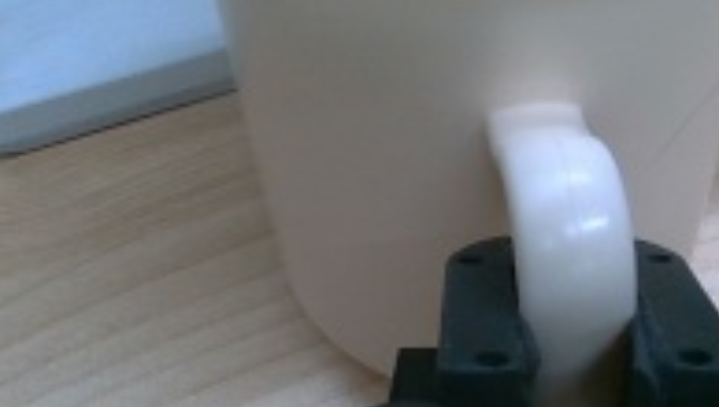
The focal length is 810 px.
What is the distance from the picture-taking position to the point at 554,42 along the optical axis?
8.7cm

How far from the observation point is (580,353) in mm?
85

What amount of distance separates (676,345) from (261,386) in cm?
10.1

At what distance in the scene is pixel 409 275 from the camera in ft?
0.41

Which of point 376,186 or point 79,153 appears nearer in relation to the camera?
point 376,186

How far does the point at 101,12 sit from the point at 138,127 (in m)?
0.03

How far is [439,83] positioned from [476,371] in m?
0.03

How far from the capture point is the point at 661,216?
0.13m

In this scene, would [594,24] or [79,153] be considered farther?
[79,153]

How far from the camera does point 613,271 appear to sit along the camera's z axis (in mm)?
81

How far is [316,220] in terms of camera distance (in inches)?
5.08

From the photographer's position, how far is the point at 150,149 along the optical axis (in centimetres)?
20.5

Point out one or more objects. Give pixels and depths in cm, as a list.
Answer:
- cream mug (491, 75): 9.0 cm

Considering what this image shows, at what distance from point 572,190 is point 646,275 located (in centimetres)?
1.9

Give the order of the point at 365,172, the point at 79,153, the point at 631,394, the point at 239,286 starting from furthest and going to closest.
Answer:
the point at 79,153
the point at 239,286
the point at 365,172
the point at 631,394

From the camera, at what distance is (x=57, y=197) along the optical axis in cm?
19.8

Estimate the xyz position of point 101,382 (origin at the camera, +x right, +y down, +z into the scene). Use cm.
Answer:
(-5.0, 3.6, 16.6)

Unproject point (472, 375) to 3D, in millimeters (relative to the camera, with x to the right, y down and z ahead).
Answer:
(11, 16, 75)
